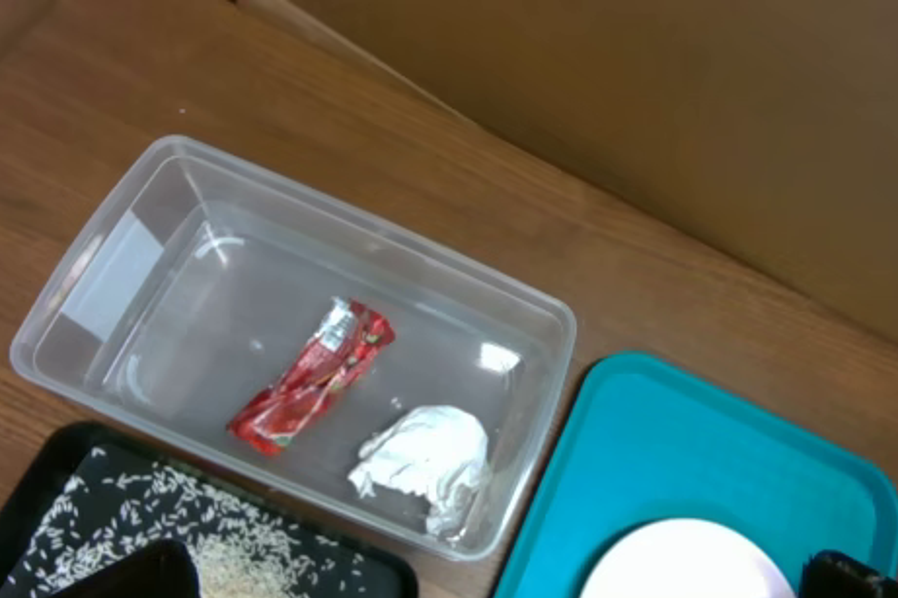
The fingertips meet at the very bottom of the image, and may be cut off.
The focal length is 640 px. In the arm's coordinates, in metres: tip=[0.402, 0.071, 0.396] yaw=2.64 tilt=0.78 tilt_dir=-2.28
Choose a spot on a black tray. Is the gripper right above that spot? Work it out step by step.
Black tray: at (363, 593)
Spot straight below the gripper: (386, 555)
Error right in the image ≈ -0.015 m
Error up in the image ≈ -0.027 m
Image right, in the arm's axes = (cos(yaw), sin(yaw)) = (cos(2.64), sin(2.64)) = (-0.877, 0.481)
Image up, in the arm's axes = (-sin(yaw), cos(yaw)) = (-0.481, -0.877)
Move = error right × image right + error up × image up = -0.015 × (-0.877, 0.481) + (-0.027) × (-0.481, -0.877) = (0.026, 0.016) m
Target = tip + move = (0.402, 0.071) + (0.026, 0.016) = (0.428, 0.087) m
Length of the move = √(0.026² + 0.016²) = 0.031 m
Lined up (within 0.02 m)? 0.031 ≥ 0.02, so no
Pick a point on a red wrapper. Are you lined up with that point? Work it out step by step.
Red wrapper: at (353, 334)
Spot straight below the gripper: (386, 555)
Error right in the image ≈ -0.036 m
Error up in the image ≈ 0.159 m
Image right, in the arm's axes = (cos(yaw), sin(yaw)) = (cos(2.64), sin(2.64)) = (-0.877, 0.481)
Image up, in the arm's axes = (-sin(yaw), cos(yaw)) = (-0.481, -0.877)
Move = error right × image right + error up × image up = -0.036 × (-0.877, 0.481) + 0.159 × (-0.481, -0.877) = (-0.045, -0.157) m
Target = tip + move = (0.402, 0.071) + (-0.045, -0.157) = (0.357, -0.086) m
Length of the move = √((-0.045)² + (-0.157)²) = 0.163 m
Lined up (within 0.02 m)? 0.163 ≥ 0.02, so no
